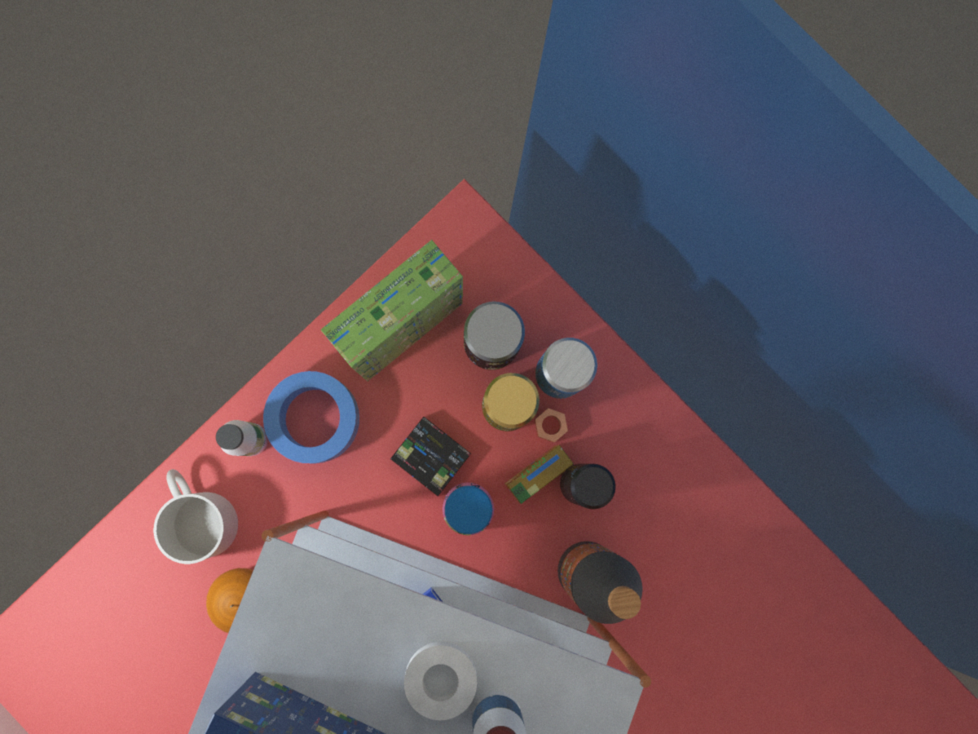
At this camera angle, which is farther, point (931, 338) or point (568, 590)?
point (568, 590)

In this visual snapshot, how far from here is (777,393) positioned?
1.451 meters

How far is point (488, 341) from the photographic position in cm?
119.0

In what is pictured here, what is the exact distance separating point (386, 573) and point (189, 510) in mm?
332

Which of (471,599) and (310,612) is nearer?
(310,612)

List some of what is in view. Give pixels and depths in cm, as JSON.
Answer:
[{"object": "bottle", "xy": [601, 582], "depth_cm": 104.7}]

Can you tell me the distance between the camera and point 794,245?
1.028m

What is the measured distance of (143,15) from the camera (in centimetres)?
229.2

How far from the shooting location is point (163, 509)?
3.900ft

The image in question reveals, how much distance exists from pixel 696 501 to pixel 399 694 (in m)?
0.547

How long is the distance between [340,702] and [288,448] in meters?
0.418

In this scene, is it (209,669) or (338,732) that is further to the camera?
(209,669)

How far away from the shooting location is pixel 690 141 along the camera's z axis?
1.033m

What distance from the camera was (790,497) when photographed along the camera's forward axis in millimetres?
1879

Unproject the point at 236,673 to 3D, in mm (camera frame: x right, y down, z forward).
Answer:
(-226, 274, 884)

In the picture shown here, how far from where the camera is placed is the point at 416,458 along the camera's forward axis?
126.3 cm

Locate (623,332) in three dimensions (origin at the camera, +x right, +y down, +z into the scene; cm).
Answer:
(26.2, -6.8, 193.0)

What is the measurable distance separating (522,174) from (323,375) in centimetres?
57.6
